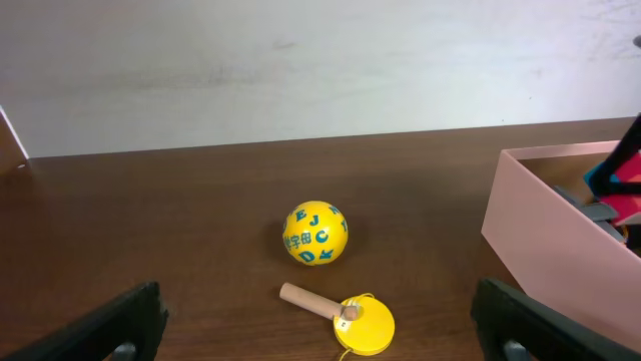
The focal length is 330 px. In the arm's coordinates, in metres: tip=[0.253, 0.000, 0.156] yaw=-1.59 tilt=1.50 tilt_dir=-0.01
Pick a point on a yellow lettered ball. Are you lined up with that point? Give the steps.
Yellow lettered ball: at (315, 233)
Where the gripper would land if lowered vertically: below the picture
Error right in the picture ≈ -0.011 m
Error up in the picture ≈ 0.172 m
Picture right, in the arm's axes = (cos(yaw), sin(yaw)) = (cos(-1.59), sin(-1.59)) = (-0.019, -1.000)
Picture up, in the arm's axes = (-sin(yaw), cos(yaw)) = (1.000, -0.019)
Move = error right * picture right + error up * picture up = -0.011 * (-0.019, -1.000) + 0.172 * (1.000, -0.019) = (0.172, 0.008) m
New position = tip + move = (0.253, 0.000) + (0.172, 0.008) = (0.425, 0.008) m
Length of the move = sqrt(0.172^2 + 0.008^2) = 0.172 m
Lined up (within 0.02 m)? 0.172 >= 0.02, so no
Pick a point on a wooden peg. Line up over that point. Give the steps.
Wooden peg: at (312, 302)
Where the gripper would land if lowered vertically: below the picture
Error right in the picture ≈ -0.015 m
Error up in the picture ≈ 0.126 m
Picture right, in the arm's axes = (cos(yaw), sin(yaw)) = (cos(-1.59), sin(-1.59)) = (-0.019, -1.000)
Picture up, in the arm's axes = (-sin(yaw), cos(yaw)) = (1.000, -0.019)
Move = error right * picture right + error up * picture up = -0.015 * (-0.019, -1.000) + 0.126 * (1.000, -0.019) = (0.126, 0.013) m
New position = tip + move = (0.253, 0.000) + (0.126, 0.013) = (0.379, 0.013) m
Length of the move = sqrt(0.126^2 + 0.013^2) = 0.127 m
Lined up already (within 0.02 m)? 0.127 >= 0.02, so no
